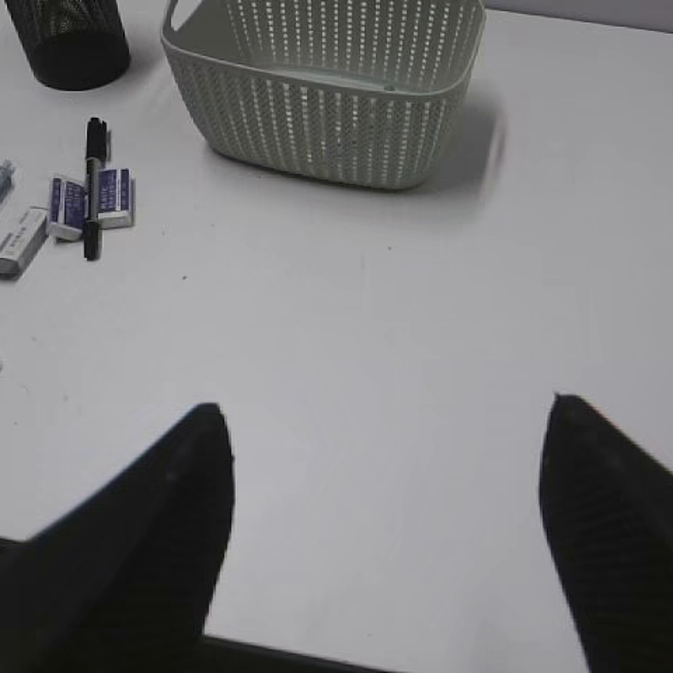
- Left or right: which way must the jaws travel to line up with the black pen at (90, 184)? Reply in plain English.
- The answer is left.
- How far away along the pointing direction is the basket at (325, 86) from the gripper fingertips? No need to be exact. Reply in plain English.
- Approx. 34 cm.
- sideways move needed to align with the basket at (325, 86)? No need to be exact. Reply in plain English.
- Estimate: 3 cm left.
- Determine if the end effector, advanced 80 cm along its pointing direction, would still be short of the black pen at (90, 184).
- No.
